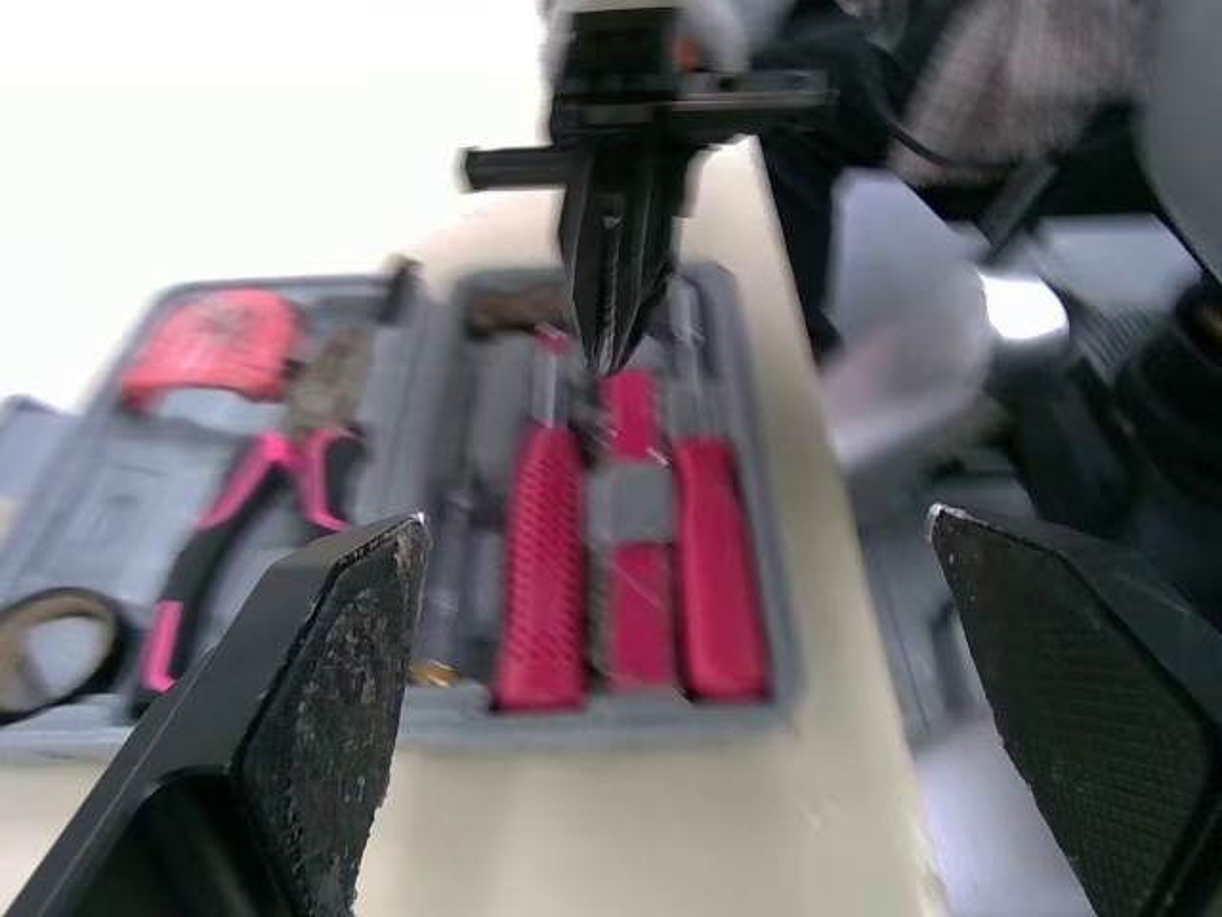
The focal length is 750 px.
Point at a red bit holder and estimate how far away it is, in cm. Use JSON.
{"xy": [541, 673], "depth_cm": 20.0}
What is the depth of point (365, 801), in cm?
7.6
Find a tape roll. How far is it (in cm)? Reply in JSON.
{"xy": [27, 688], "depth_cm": 20.5}
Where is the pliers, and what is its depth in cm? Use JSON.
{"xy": [316, 449], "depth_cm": 25.0}
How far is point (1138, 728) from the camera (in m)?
0.063
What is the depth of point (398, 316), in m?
0.297
